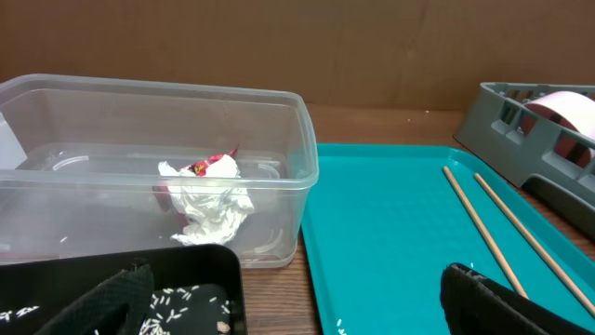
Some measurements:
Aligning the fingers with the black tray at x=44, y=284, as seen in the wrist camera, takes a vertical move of 10.4 centimeters down.
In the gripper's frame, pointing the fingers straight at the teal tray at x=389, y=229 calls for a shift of 10.3 centimeters right and 14.0 centimeters down.
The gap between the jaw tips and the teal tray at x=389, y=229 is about 26.9 centimeters.
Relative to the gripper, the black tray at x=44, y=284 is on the left.
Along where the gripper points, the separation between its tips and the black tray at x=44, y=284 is 9.2 centimeters.
